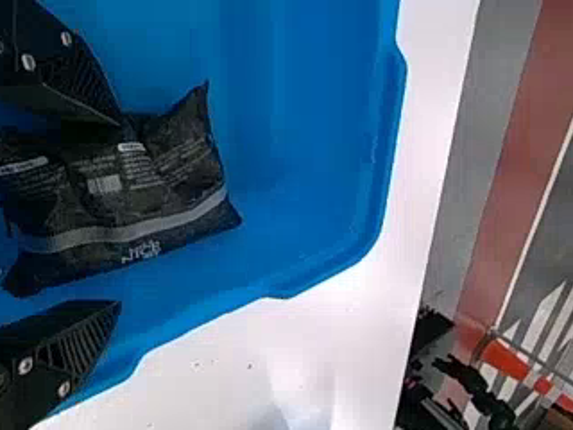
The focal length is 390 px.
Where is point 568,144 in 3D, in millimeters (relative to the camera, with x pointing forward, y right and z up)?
(2852, 1961, 496)

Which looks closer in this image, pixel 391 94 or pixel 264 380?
pixel 391 94

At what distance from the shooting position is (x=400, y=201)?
1.289 ft

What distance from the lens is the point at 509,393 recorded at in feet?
17.441

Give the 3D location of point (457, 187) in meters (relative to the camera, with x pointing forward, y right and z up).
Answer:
(2.118, 0.897, 0.147)

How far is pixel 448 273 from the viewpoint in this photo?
251.6 cm

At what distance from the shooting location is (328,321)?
0.407 meters

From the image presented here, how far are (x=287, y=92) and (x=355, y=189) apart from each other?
7.2cm

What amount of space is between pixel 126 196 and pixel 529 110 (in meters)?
2.575

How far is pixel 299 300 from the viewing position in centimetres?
35.9

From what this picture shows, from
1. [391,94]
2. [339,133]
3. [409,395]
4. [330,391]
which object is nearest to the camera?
[391,94]

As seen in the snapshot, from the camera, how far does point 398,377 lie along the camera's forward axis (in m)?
0.586

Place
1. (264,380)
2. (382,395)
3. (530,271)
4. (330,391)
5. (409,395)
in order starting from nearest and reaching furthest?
1. (264,380)
2. (330,391)
3. (382,395)
4. (409,395)
5. (530,271)

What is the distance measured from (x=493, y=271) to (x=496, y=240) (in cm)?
33.0

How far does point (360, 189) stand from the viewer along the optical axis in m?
0.233

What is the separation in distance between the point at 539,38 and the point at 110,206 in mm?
2395

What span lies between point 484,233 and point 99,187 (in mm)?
2807

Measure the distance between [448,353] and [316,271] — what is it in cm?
204.5

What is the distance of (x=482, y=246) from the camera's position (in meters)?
2.690

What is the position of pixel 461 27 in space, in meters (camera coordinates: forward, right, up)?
(0.338, 0.147, 0.159)

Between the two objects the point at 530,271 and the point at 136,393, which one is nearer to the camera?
the point at 136,393

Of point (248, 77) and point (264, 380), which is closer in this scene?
point (248, 77)

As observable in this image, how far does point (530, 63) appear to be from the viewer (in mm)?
2036
